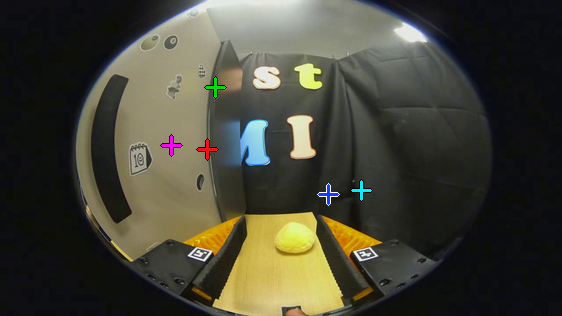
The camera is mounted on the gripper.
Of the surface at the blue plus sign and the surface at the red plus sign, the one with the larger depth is the surface at the blue plus sign.
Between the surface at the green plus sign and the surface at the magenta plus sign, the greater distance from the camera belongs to the surface at the green plus sign.
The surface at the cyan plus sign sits 0.72 m from the camera.
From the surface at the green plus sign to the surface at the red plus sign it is 0.19 m.
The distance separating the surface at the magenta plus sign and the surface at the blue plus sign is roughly 0.88 m.
